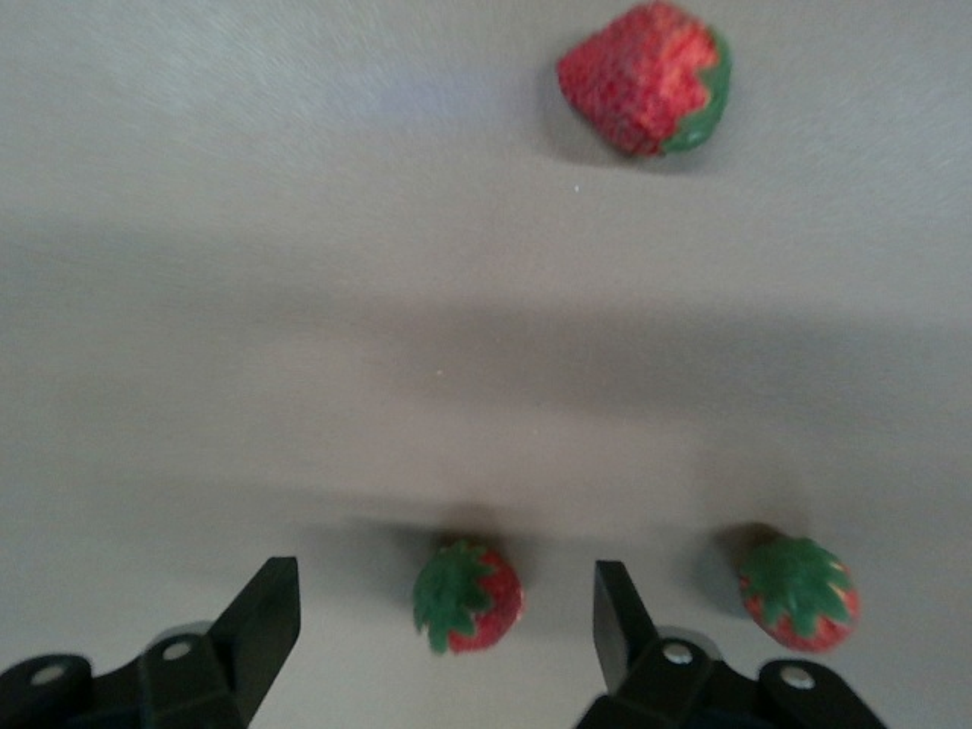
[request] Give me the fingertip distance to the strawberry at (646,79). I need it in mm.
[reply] 135 millimetres from the fingertips.
